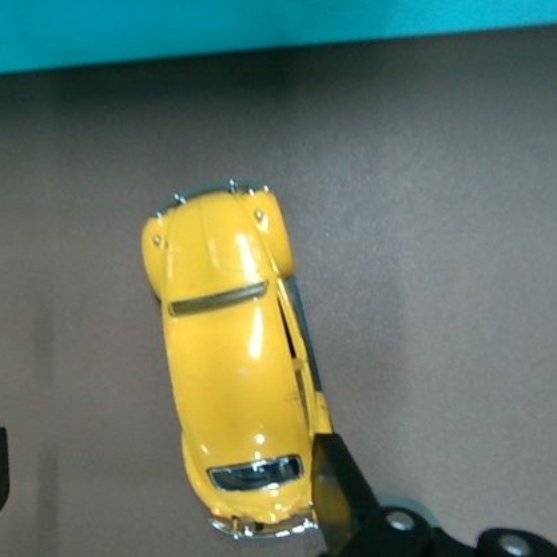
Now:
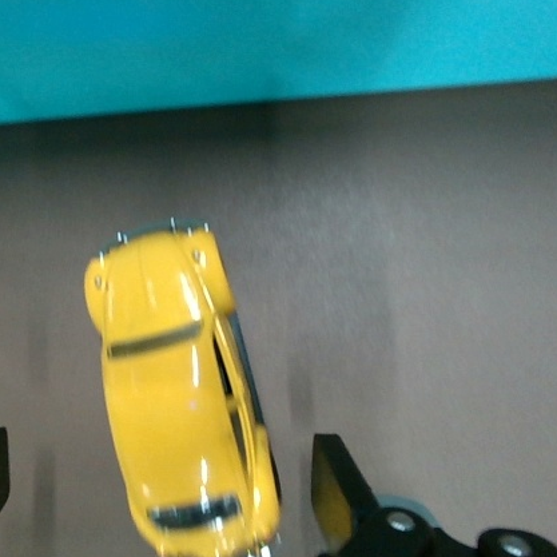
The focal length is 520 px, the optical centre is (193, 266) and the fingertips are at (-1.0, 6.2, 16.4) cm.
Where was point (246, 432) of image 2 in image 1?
[308, 394]
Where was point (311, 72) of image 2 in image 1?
[323, 18]
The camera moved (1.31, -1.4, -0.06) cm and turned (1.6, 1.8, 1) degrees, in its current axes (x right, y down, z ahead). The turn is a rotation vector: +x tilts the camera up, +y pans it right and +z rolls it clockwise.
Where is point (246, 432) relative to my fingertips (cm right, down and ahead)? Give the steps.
Match in image 1: (308, 394)
Lens distortion: small
Without the rotation = (308, 394) rotated by (-1.6, -1.8, -1) degrees = (294, 407)
Disparity in x = 294 - 246 = 48 px
Pixels from centre = 294 - 193 = 101 px
Depth = (focal length * move right - pixels from centre * move ahead) / disparity = (520 * 1.31 - 101 * (-0.06)) / 48 = (681.2 - (-6.06)) / 48 = 687.26 / 48 = 14.3 cm
Right of the camera = (x - centre x) * depth / focal length = (246 - 193) * 14.3 / 520 = 1.5 cm
Down from the camera = (y - centre y) * depth / focal length = (432 - 266) * 14.3 / 520 = 4.6 cm
From the fingertips = (right, down, depth) - fingertips = (1.5, 4.6, 14.3) - (-1.0, 6.2, 16.4) = (2.5, -1.6, -2.1) cm
Is that point where the fingertips would close? maybe
